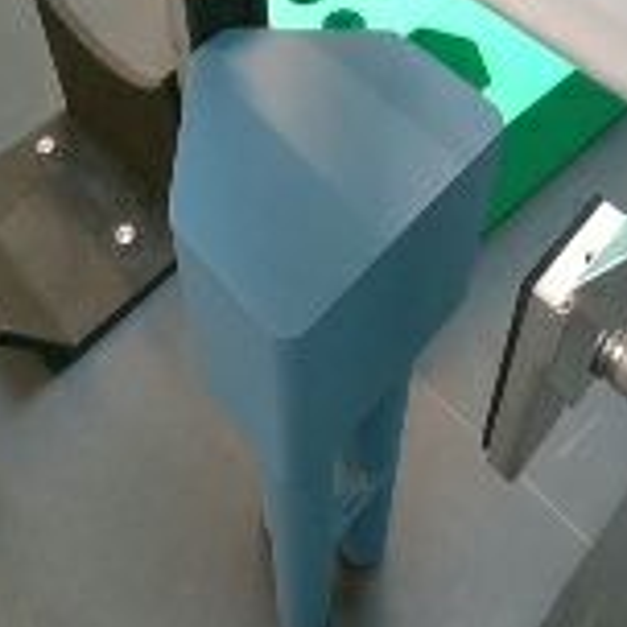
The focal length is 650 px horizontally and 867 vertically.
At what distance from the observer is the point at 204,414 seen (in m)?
0.280

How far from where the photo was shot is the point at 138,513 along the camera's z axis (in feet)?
0.846

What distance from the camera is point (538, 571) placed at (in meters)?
0.237

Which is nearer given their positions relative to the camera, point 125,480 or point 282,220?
point 282,220

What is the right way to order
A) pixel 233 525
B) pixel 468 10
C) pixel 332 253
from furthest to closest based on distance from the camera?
pixel 468 10 → pixel 233 525 → pixel 332 253

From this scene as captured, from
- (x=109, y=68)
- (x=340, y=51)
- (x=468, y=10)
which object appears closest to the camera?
(x=340, y=51)

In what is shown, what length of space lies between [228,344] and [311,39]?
5.5 centimetres

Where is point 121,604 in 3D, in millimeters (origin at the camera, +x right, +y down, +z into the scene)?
(-73, 83, 239)

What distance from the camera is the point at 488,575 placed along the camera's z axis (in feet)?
0.780

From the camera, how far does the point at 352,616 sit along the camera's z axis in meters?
0.232

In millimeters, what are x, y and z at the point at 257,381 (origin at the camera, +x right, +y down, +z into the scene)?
(-11, 10, 128)

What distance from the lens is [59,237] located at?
329mm

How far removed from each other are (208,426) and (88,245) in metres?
0.103

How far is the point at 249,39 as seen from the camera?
0.146 metres

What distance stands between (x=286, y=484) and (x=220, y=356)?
0.124ft

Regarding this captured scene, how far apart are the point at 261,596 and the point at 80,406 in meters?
0.108

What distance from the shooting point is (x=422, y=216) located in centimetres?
12.4

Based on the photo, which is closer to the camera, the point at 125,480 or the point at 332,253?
the point at 332,253

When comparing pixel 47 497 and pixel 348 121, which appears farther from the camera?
pixel 47 497

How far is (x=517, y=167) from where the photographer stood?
12.48 inches

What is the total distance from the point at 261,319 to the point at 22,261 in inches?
9.83

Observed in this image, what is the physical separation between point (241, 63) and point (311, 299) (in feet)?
0.162

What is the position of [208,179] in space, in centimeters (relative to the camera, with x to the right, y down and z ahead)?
(-2.0, -1.9, 12.7)
